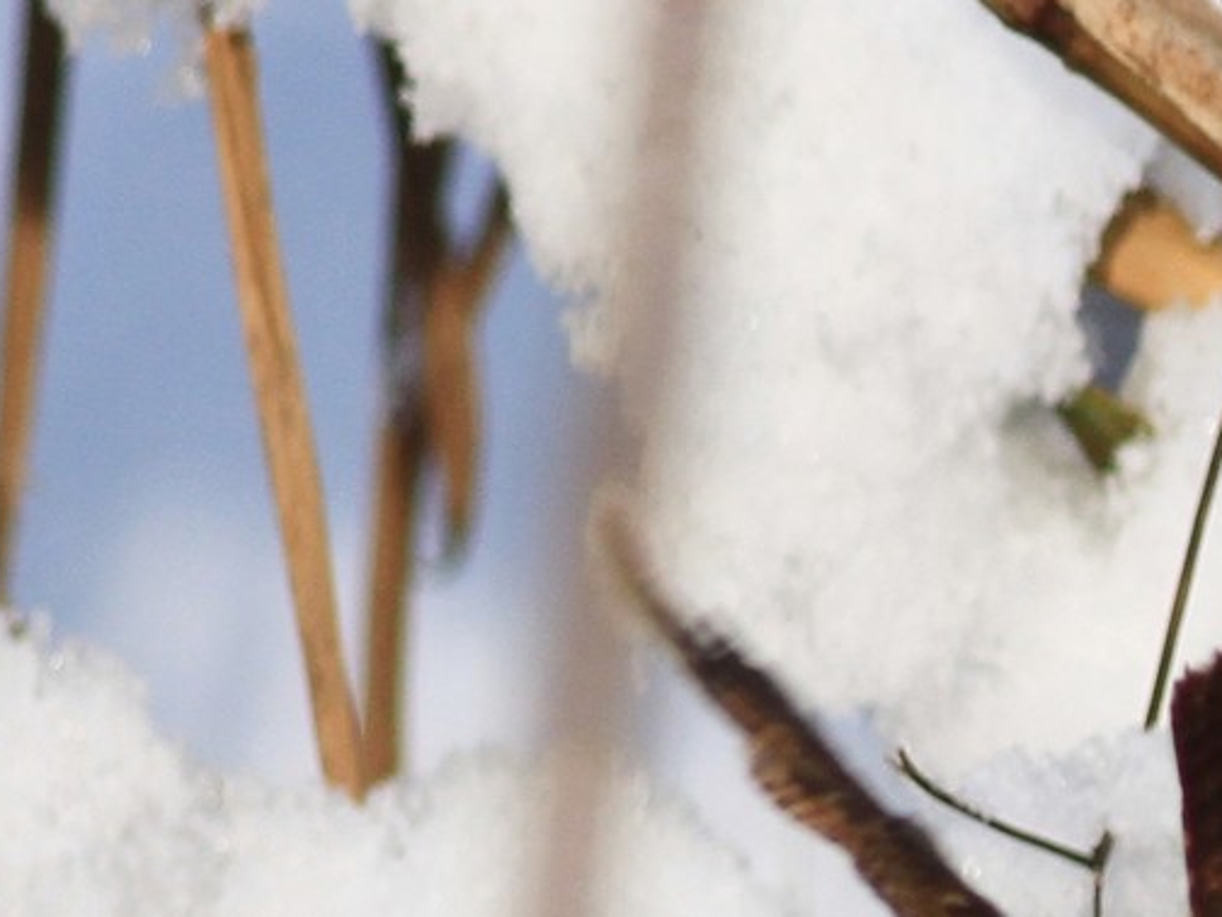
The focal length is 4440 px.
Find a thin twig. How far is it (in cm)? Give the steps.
Position in the image: (284, 401)
Endpoints: (209, 20), (347, 792)
Span in the image = sqrt((347 - 209)**2 + (792 - 20)**2) = 784 px
Actual span ~ 10.1 cm
Depth = focal length * actual span / span in the image = 4440 * 10.1 / 784 = 57.2 cm
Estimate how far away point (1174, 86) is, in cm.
43.5
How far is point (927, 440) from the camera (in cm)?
57.7
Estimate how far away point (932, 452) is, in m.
0.58
